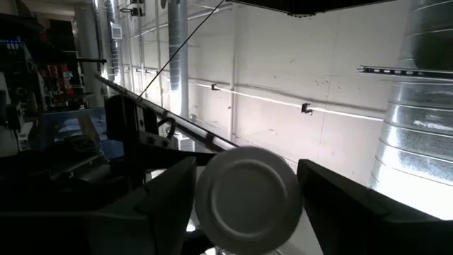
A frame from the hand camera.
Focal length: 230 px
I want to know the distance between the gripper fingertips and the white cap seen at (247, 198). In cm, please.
2.0
